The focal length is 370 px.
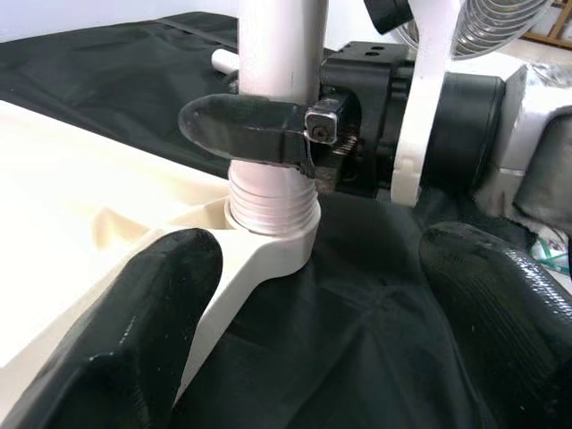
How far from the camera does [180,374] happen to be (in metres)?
0.075

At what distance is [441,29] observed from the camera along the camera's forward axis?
108 millimetres

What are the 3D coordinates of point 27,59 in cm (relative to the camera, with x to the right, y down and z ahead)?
(-27.4, -16.0, 37.1)

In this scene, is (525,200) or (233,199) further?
(233,199)

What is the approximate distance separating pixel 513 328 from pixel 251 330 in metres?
0.141

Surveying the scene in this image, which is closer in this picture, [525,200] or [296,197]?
[525,200]

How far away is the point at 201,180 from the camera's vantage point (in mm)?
219

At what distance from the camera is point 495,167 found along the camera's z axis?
0.398 ft

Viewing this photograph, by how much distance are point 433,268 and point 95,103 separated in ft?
1.099

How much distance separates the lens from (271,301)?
198 millimetres

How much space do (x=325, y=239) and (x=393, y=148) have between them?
0.378ft

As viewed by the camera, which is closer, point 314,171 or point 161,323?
point 161,323

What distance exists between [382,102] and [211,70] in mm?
339

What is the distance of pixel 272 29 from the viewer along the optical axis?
0.446 ft

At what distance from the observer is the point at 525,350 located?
6.1 cm

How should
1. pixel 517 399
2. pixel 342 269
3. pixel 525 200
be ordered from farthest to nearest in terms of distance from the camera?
1. pixel 342 269
2. pixel 525 200
3. pixel 517 399

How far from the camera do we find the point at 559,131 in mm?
106

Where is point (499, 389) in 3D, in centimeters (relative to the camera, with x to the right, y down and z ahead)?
(3.8, 3.2, 6.6)

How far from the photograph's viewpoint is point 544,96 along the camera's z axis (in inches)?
4.28

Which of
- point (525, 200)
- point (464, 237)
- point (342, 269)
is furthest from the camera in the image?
point (342, 269)

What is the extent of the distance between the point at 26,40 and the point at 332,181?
45.5cm

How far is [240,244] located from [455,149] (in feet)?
0.365

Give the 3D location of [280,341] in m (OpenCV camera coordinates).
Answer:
(-0.005, 0.065, 0.182)
